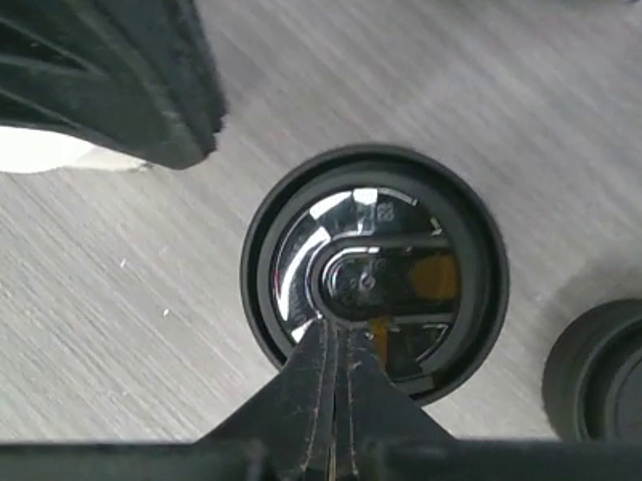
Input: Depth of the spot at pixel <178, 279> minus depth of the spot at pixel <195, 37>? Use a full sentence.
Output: Along the depth axis, the spot at pixel <178, 279> lies beyond the spot at pixel <195, 37> by 21cm.
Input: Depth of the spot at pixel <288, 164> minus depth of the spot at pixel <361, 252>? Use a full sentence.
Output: Along the depth axis, the spot at pixel <288, 164> lies beyond the spot at pixel <361, 252> by 13cm.
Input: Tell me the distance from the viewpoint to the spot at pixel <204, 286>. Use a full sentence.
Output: Seen from the camera, the spot at pixel <204, 286> lies at a depth of 33cm.
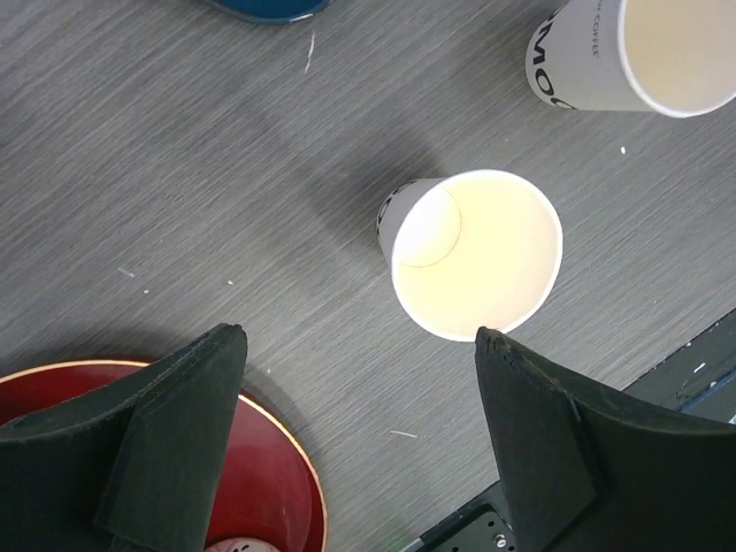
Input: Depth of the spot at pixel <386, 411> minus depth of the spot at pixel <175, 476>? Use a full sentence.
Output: Along the depth axis, the spot at pixel <386, 411> lies beyond the spot at pixel <175, 476> by 27cm.
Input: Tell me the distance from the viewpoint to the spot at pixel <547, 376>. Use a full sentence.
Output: Seen from the camera, the spot at pixel <547, 376> lies at a depth of 10cm.
